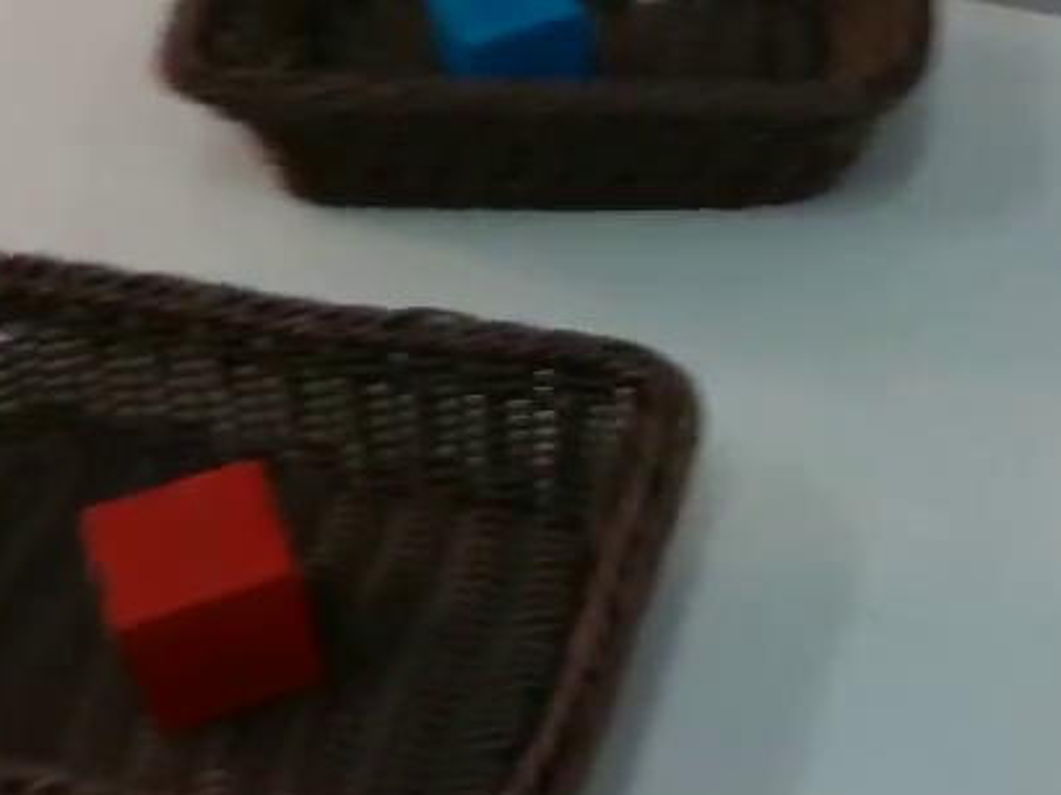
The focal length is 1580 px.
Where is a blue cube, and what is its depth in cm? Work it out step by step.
Position in the image: (508, 19)
Endpoints: (435, 42), (584, 5)
Size in pixels = √((584 - 435)² + (42 - 5)²) = 154 px
Real size ≈ 5.9 cm
Distance = focal length · real size / size in pixels = 1580 · 5.9 / 154 = 60.5 cm
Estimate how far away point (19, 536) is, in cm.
51.8
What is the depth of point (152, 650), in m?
0.435
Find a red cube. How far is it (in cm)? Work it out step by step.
Position in the image: (191, 559)
Endpoints: (164, 486), (242, 707)
Size in pixels = √((242 - 164)² + (707 - 486)²) = 234 px
Real size ≈ 6.7 cm
Distance = focal length · real size / size in pixels = 1580 · 6.7 / 234 = 45.2 cm
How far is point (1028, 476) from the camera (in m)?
0.537
